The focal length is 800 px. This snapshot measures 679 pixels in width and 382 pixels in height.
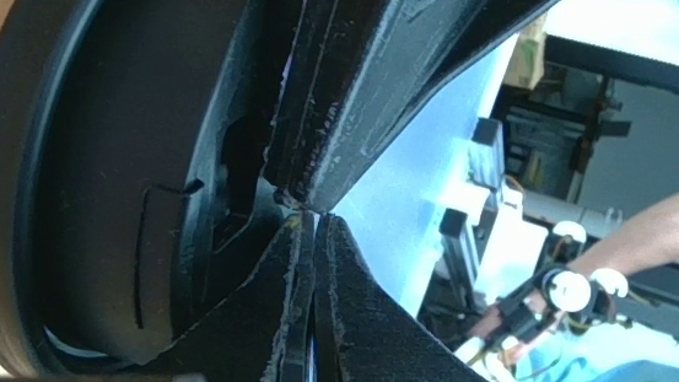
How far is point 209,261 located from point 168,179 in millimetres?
19

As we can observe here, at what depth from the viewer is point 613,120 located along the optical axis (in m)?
4.35

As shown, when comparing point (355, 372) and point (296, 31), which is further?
point (296, 31)

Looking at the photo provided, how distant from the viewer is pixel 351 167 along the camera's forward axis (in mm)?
126

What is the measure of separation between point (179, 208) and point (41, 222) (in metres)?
0.02

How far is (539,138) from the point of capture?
4552 mm

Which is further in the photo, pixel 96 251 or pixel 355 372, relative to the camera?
pixel 96 251

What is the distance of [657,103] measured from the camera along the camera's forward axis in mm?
4307

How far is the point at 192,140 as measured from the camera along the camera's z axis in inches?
3.77

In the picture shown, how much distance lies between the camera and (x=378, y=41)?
102 mm

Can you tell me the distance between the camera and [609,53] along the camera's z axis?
4280 mm

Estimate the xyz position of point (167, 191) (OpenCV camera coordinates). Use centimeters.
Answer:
(-2.1, 0.0, 9.6)

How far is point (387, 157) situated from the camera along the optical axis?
1.905 ft

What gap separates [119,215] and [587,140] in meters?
4.59

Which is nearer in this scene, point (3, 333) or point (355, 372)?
point (355, 372)

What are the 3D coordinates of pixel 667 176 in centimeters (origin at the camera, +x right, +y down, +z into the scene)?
(173.8, -8.5, 429.4)

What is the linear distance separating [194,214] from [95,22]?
0.03 metres

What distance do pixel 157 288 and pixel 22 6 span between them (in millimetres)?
38

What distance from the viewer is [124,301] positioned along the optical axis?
10.3 cm

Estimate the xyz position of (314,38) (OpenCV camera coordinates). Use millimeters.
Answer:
(-3, -21, 106)
